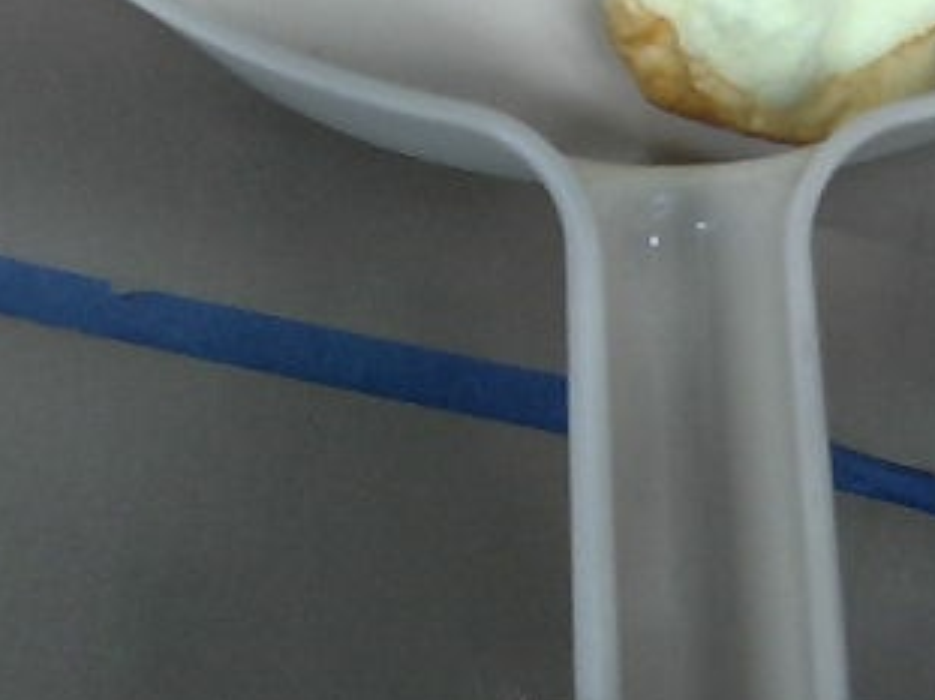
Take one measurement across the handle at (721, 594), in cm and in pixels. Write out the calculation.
True size ≈ 2.8 cm
Endpoints: (574, 603), (839, 588)
Apparent size = sqrt((839 - 574)^2 + (603 - 588)^2) = 265 px
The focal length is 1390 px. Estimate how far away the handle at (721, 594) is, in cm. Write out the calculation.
Distance from the camera = focal length * true size / apparent size = 1390 * 2.8 / 265 = 14.7 cm
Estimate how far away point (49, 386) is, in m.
0.241
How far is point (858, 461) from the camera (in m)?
0.238
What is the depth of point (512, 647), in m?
0.235
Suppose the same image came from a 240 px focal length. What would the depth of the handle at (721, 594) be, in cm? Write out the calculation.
Distance from the camera = focal length * true size / apparent size = 240 * 2.8 / 265 = 2.5 cm
